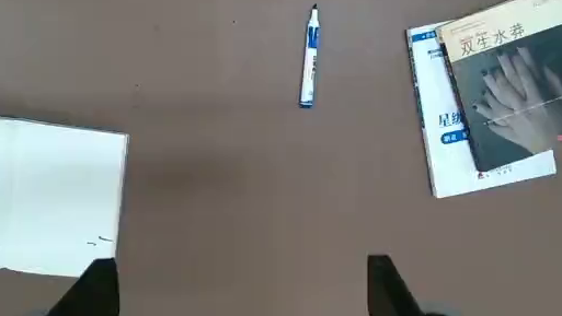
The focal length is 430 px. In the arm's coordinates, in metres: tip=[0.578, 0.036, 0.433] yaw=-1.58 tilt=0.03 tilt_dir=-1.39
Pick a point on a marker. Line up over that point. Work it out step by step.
Marker: at (313, 25)
Going straight down, the gripper lands at: (255, 116)
Offset right in the image ≈ 0.078 m
Offset up in the image ≈ 0.121 m
Image right, in the arm's axes = (cos(yaw), sin(yaw)) = (cos(-1.58), sin(-1.58)) = (-0.009, -1.000)
Image up, in the arm's axes = (-sin(yaw), cos(yaw)) = (1.000, -0.009)
Move = offset right × image right + offset up × image up = 0.078 × (-0.009, -1.000) + 0.121 × (1.000, -0.009) = (0.120, -0.079) m
Goal = tip + move = (0.578, 0.036) + (0.120, -0.079) = (0.698, -0.043) m
Length of the move = √(0.120² + (-0.079)²) = 0.144 m
Lined up before moving (within 0.02 m)? 0.144 ≥ 0.02, so no
